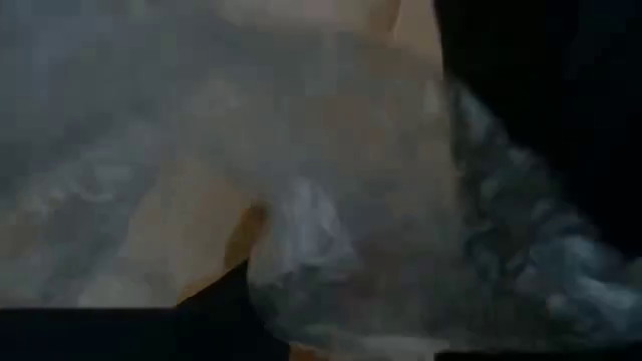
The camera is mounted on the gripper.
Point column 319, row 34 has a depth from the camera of 21.5 cm.
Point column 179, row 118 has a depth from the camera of 18.7 cm.
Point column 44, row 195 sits 16.8 cm from the camera.
